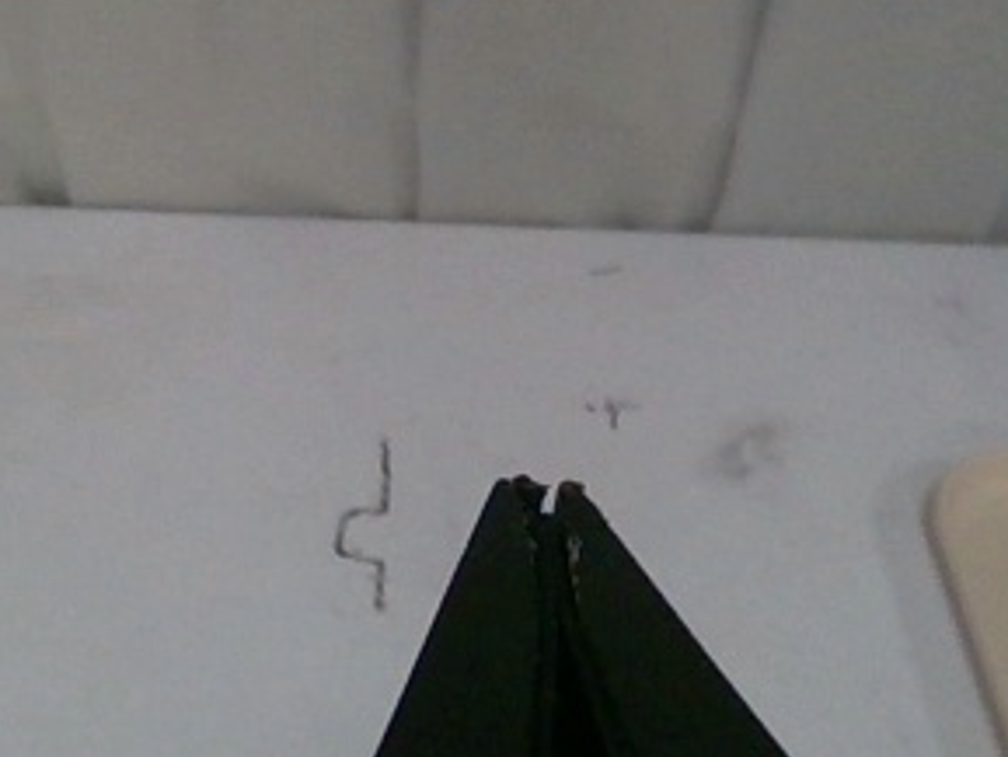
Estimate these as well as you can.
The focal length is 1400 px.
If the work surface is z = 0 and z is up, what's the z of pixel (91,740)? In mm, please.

Approximately 0mm.

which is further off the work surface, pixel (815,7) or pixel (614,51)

Pixel (815,7).

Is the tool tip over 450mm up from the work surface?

Nope.

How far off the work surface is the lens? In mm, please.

Approximately 320mm.

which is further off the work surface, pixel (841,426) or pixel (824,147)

Pixel (824,147).

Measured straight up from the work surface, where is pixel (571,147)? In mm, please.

Approximately 49mm.

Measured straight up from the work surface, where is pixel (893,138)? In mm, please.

Approximately 61mm.

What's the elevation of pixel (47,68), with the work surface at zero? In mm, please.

Approximately 80mm.

